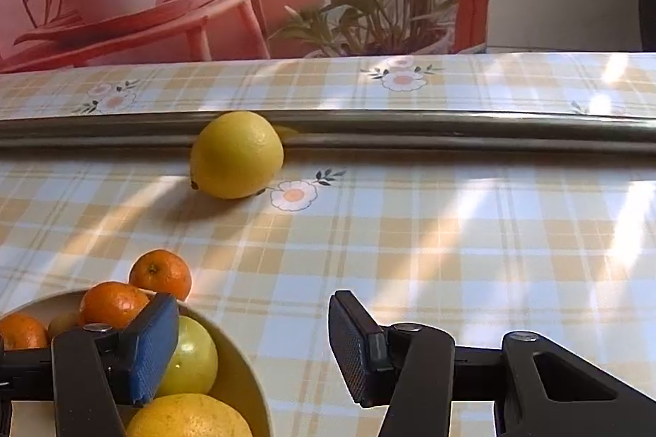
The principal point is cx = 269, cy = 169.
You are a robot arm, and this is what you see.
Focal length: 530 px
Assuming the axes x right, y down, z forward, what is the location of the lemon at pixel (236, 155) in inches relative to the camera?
(-0.4, -0.6, 12.9)
